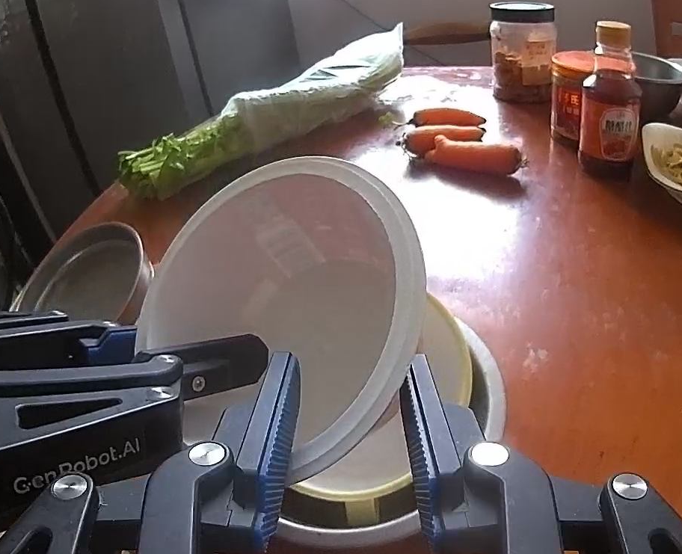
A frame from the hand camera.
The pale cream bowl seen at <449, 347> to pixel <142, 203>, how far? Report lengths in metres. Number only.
0.445

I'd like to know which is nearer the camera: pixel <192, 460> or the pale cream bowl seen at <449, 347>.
pixel <192, 460>

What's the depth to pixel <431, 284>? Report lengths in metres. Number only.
0.331

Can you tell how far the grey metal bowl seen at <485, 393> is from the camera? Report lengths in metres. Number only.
0.202

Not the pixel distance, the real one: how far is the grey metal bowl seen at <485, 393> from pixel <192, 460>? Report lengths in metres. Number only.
0.157

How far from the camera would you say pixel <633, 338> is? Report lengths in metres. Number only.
0.254

